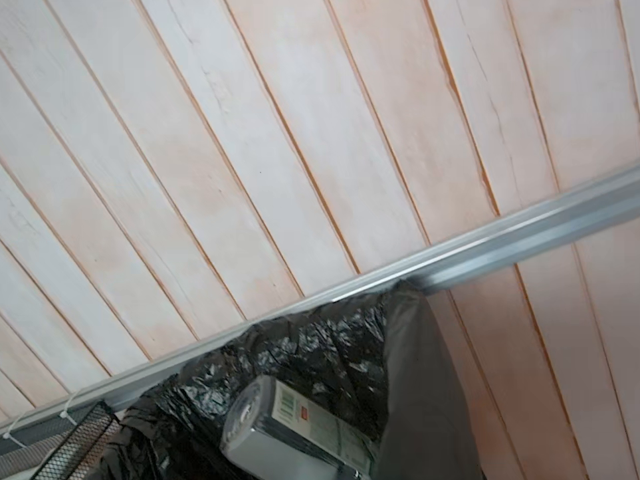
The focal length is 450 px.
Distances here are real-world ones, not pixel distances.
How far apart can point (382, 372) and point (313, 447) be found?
0.266 ft

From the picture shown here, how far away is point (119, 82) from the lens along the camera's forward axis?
16.65 inches

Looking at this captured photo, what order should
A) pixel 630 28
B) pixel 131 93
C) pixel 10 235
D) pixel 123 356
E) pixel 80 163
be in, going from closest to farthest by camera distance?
pixel 630 28 < pixel 131 93 < pixel 80 163 < pixel 10 235 < pixel 123 356

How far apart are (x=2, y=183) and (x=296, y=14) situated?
34.7 cm

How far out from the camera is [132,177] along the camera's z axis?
1.497 feet

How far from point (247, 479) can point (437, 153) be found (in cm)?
33.5

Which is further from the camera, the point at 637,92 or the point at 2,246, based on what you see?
the point at 2,246

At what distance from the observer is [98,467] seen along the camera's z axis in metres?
0.359

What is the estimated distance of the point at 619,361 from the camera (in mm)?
417

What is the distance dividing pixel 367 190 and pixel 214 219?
155mm

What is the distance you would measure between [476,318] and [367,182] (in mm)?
170

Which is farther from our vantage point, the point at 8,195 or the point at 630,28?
the point at 8,195

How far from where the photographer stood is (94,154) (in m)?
0.454

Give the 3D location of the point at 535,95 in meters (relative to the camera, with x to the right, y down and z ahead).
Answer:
(0.169, -0.104, 0.350)

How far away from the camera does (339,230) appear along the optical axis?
43.0 centimetres

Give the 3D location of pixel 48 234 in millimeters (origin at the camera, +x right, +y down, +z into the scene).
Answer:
(-289, -2, 500)

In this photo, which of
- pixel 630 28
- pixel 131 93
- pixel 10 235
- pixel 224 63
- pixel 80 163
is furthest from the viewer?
pixel 10 235

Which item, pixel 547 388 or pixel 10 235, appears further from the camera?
pixel 10 235

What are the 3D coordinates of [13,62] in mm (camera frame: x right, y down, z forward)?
(-272, -145, 437)

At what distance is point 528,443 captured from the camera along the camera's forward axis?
0.471m

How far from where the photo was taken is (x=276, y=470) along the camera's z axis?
340 mm

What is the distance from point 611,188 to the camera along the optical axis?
12.95 inches

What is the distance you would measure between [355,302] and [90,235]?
0.302m
